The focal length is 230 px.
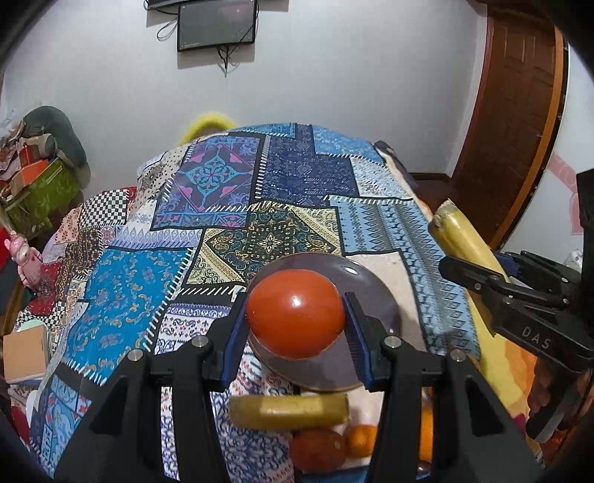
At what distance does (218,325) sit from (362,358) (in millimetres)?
59

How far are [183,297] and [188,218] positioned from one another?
0.579 ft

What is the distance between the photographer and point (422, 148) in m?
1.665

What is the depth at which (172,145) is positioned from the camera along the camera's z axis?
1.116 m

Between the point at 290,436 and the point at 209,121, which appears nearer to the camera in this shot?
the point at 290,436

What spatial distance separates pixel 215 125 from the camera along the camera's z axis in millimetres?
1113

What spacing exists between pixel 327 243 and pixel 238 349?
0.968 ft

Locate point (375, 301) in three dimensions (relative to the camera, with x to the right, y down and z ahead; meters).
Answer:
(0.103, 0.081, 0.282)

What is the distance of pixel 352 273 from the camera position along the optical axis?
314 mm

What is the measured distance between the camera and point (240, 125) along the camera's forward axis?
1.187 metres

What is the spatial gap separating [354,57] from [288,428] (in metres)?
1.592

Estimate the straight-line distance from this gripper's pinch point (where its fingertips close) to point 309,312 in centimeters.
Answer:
3.6

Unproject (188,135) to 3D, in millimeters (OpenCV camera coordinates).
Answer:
(-625, -596, 1099)

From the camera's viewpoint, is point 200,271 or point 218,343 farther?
point 200,271

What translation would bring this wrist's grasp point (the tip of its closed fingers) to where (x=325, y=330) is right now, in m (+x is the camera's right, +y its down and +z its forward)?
(0.012, 0.005, -0.035)

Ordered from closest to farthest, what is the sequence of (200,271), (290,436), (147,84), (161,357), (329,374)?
1. (161,357)
2. (290,436)
3. (329,374)
4. (200,271)
5. (147,84)

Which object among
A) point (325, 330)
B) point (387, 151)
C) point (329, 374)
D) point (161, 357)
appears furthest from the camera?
point (387, 151)

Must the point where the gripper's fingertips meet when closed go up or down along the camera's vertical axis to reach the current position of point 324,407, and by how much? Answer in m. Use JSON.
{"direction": "down", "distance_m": 0.110}

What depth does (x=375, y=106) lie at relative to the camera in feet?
4.287

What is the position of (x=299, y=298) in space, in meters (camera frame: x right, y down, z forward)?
(0.001, 0.025, 0.098)

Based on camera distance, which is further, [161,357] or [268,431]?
[268,431]

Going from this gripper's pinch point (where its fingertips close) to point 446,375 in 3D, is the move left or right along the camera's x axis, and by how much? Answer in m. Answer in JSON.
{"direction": "right", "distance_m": 0.052}

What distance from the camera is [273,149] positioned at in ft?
1.646

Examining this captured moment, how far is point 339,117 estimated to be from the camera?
1.319 meters

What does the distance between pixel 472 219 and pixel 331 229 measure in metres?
2.015

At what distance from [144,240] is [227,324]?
0.386 m

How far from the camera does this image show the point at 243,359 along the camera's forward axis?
21.5 centimetres
